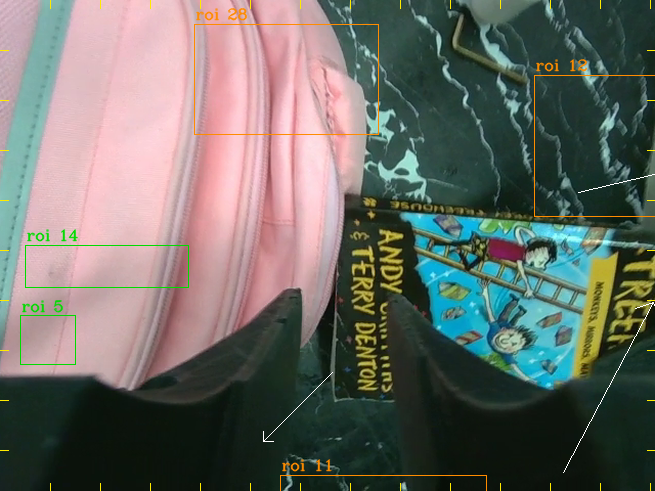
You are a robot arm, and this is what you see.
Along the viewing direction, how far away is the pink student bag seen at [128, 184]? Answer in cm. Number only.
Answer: 17.6
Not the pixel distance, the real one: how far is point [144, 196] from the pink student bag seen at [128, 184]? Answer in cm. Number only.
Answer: 0.8
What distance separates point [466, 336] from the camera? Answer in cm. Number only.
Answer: 23.5
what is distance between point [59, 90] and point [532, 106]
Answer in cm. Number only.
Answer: 28.0
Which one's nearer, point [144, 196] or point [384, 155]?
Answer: point [144, 196]
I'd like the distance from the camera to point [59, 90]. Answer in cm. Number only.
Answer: 17.2
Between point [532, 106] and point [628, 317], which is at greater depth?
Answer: point [532, 106]
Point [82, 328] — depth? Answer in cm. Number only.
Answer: 17.4
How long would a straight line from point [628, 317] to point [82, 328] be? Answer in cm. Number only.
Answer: 25.3
